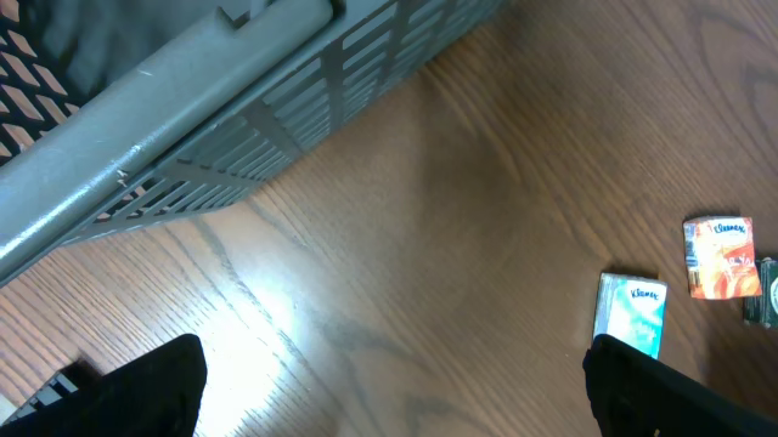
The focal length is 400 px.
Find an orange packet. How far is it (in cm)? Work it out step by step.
Pixel: (720, 236)
Endpoints: (716, 218), (726, 297)
Size in pixels = √((726 - 716)² + (297 - 218)²) = 80 px
Actual size ≈ 7.3 cm
Distance = focal length · actual size / size in pixels = 400 · 7.3 / 80 = 36.5 cm
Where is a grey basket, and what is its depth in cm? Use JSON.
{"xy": [223, 96], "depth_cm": 11.3}
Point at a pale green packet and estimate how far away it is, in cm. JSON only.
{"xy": [630, 296], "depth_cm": 34.4}
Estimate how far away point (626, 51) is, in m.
0.382
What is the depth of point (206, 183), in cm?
20.7
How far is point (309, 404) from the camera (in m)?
0.348
